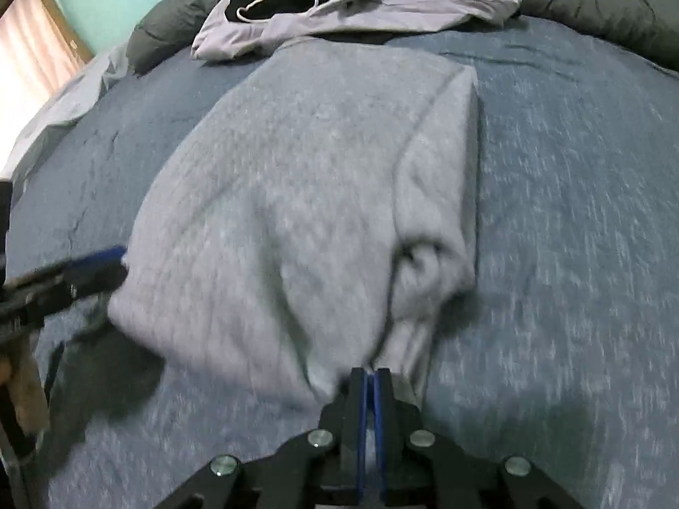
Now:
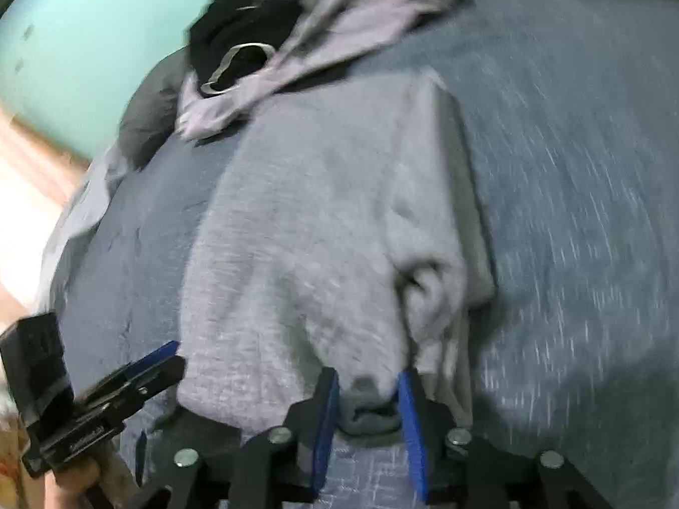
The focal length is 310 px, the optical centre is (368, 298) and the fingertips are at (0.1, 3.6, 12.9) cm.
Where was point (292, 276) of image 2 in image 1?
[271, 208]
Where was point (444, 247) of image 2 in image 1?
[451, 231]
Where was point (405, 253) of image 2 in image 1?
[414, 225]
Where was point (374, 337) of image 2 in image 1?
[351, 301]
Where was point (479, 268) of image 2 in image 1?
[469, 261]
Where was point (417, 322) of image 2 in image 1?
[401, 298]
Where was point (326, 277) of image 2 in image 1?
[311, 221]
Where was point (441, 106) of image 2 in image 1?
[472, 100]
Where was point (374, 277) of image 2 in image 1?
[369, 238]
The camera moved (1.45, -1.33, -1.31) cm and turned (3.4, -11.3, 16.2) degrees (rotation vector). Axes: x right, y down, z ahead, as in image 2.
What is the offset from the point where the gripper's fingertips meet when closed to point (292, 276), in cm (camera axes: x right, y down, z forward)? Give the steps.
Same point in image 1: (271, 208)
Lens distortion: too large to triangulate
Depth: about 18.7 cm
Right of the camera = (x - centre x) * depth / focal length = (292 - 368) * 18.7 / 310 = -4.6 cm
Down from the camera = (y - centre y) * depth / focal length = (276 - 298) * 18.7 / 310 = -1.3 cm
Offset = (right, down, depth) - fingertips = (-4.6, -1.3, 18.7) - (0.1, 3.6, 12.9) = (-4.7, -4.9, 5.8) cm
If I closed now, would that point be between the fingertips? no
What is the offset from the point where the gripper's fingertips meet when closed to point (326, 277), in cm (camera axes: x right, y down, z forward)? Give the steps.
Same point in image 1: (311, 221)
Lens distortion: too large to triangulate
Depth: about 17.8 cm
Right of the camera = (x - centre x) * depth / focal length = (326 - 368) * 17.8 / 310 = -2.4 cm
Down from the camera = (y - centre y) * depth / focal length = (277 - 298) * 17.8 / 310 = -1.2 cm
Offset = (right, down, depth) - fingertips = (-2.4, -1.2, 17.8) - (0.1, 3.6, 12.9) = (-2.5, -4.8, 4.9) cm
If I closed now, would that point be between the fingertips? no
